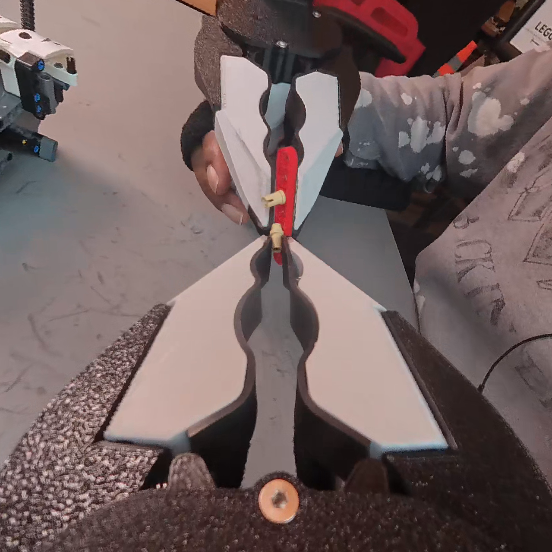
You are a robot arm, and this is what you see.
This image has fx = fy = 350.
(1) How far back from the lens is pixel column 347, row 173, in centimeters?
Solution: 37.2cm
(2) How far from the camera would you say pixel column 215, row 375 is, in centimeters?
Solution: 7.6cm
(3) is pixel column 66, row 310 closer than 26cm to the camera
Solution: Yes
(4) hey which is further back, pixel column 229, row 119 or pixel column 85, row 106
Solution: Pixel column 85, row 106
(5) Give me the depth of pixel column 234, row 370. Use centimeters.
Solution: 7.8cm
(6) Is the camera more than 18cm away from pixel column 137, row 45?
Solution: Yes
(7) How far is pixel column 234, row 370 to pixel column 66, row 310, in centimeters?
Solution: 15.6cm
